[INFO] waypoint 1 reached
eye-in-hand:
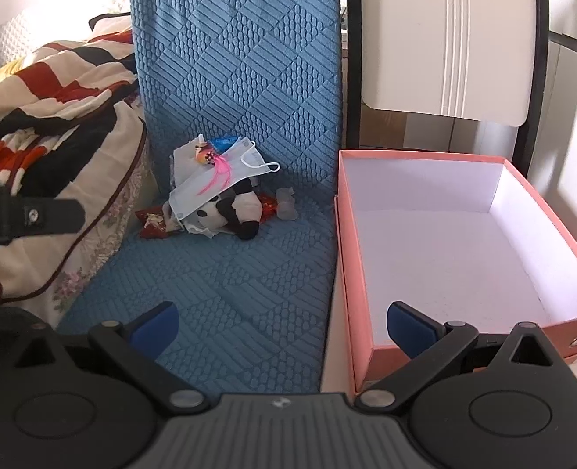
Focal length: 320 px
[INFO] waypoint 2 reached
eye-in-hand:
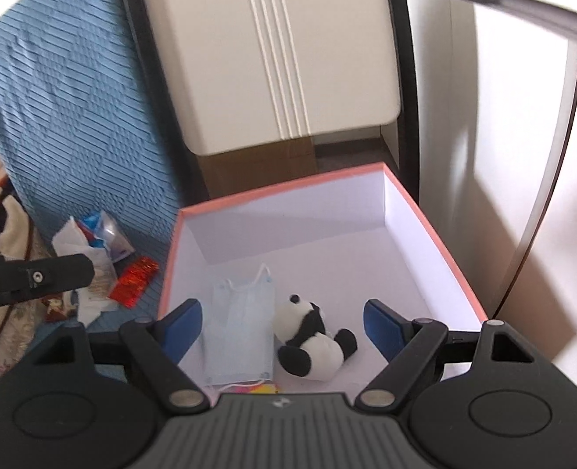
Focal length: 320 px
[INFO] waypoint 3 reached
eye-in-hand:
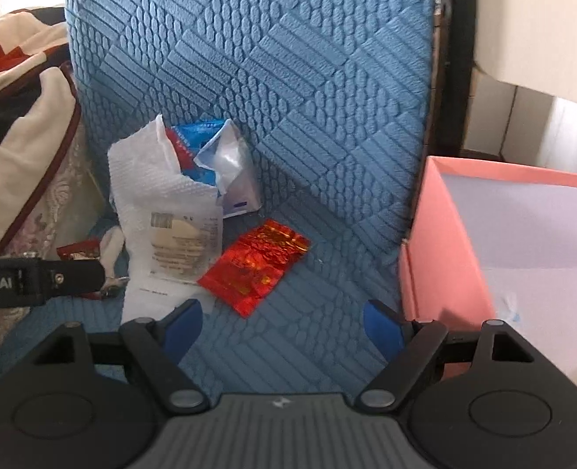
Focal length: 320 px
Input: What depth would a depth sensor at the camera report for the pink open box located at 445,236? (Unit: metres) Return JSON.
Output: {"answer_m": 0.181}
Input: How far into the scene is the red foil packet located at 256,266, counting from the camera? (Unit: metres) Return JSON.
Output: {"answer_m": 0.293}
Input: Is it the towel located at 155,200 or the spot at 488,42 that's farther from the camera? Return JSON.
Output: {"answer": "towel located at 155,200"}
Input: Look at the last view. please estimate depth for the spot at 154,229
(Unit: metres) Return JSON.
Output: {"answer_m": 0.292}
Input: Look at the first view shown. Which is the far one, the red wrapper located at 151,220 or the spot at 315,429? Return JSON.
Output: {"answer": "red wrapper located at 151,220"}
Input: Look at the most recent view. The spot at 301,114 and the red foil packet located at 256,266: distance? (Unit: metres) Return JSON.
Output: {"answer_m": 0.139}
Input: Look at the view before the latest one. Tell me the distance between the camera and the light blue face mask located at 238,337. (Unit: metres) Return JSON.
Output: {"answer_m": 0.404}
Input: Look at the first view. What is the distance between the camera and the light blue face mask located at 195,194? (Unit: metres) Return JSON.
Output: {"answer_m": 0.502}
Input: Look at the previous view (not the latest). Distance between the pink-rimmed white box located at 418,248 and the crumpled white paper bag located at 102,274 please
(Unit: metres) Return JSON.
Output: {"answer_m": 0.503}
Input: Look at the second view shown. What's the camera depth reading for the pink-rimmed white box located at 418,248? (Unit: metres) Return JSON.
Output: {"answer_m": 0.379}
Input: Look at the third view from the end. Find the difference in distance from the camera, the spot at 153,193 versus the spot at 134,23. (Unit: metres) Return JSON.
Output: {"answer_m": 0.182}
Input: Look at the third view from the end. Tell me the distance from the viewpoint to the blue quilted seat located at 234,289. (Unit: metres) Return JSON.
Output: {"answer_m": 0.436}
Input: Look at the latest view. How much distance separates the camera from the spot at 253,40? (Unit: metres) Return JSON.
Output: {"answer_m": 0.224}
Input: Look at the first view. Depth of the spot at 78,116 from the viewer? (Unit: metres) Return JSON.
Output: {"answer_m": 0.488}
